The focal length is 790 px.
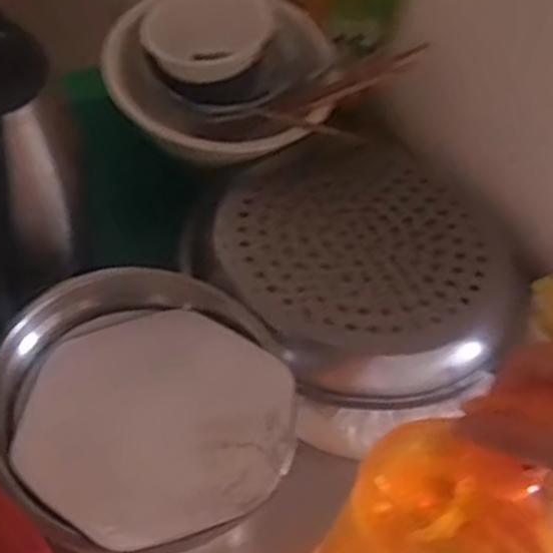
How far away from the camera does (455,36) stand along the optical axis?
93.3 cm

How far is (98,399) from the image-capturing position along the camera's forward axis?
58.5 cm

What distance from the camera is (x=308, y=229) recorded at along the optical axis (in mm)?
715

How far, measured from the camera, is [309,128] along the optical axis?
754 millimetres

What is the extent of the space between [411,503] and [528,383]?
111mm

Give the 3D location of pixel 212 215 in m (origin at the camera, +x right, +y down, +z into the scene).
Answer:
(-0.058, -0.051, 0.713)

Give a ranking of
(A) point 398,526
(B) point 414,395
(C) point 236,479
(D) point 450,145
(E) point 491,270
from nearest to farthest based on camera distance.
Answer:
1. (A) point 398,526
2. (C) point 236,479
3. (B) point 414,395
4. (E) point 491,270
5. (D) point 450,145

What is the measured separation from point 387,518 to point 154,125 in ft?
1.395

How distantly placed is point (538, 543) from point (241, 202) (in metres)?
0.370

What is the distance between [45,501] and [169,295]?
0.602ft

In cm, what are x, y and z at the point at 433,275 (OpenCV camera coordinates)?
(12.7, 0.4, 69.9)

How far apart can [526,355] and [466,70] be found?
63.5cm

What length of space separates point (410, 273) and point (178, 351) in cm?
21.5

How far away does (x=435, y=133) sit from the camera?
3.372ft

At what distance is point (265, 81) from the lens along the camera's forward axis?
81.7cm

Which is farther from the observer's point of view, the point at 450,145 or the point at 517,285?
the point at 450,145

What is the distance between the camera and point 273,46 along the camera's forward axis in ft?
2.641

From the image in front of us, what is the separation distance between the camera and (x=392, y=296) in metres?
0.677

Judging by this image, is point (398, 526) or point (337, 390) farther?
point (337, 390)

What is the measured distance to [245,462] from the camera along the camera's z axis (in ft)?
1.813

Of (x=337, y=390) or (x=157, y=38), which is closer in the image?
(x=337, y=390)

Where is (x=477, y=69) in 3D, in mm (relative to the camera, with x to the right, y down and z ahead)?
(206, -212, 943)

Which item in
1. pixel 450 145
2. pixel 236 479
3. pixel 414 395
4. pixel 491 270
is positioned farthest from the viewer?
pixel 450 145
